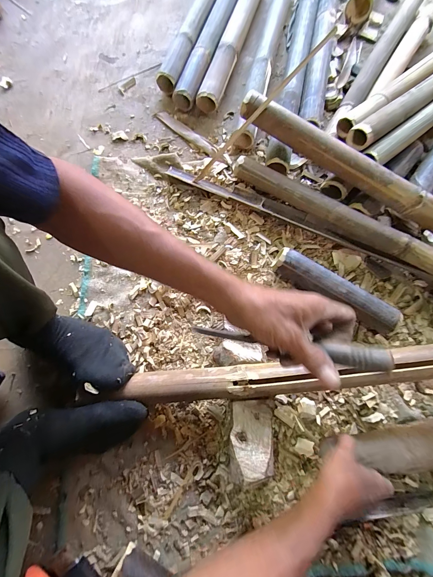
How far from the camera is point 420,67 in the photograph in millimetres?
621

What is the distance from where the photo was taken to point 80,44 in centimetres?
65.7

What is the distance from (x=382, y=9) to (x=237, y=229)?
86.6cm

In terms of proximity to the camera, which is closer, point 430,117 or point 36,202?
point 36,202

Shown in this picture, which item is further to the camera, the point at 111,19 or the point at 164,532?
the point at 111,19

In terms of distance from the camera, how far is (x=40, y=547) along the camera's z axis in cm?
44.9

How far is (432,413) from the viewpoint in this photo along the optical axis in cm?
53.3

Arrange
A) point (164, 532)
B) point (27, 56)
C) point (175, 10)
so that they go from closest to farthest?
1. point (164, 532)
2. point (27, 56)
3. point (175, 10)

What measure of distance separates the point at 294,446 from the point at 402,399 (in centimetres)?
23.1

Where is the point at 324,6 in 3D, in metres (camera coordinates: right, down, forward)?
(0.289, -0.767, 0.679)

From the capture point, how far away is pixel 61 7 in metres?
0.681

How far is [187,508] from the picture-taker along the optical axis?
48.2 cm

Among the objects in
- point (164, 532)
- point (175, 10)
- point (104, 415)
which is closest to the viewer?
point (104, 415)

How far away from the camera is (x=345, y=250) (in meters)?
0.578

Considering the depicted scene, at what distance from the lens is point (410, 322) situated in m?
0.560

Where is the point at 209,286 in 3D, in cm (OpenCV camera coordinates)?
(-0.8, -0.3, 27.4)

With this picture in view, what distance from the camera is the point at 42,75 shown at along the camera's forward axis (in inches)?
25.10

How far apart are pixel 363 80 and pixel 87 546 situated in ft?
3.678

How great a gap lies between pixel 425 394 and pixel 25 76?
1181 millimetres

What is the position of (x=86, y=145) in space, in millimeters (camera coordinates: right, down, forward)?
(-321, -352, 606)

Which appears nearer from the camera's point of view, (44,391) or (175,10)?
(44,391)

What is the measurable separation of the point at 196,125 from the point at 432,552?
3.171 feet

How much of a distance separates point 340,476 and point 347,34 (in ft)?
3.457
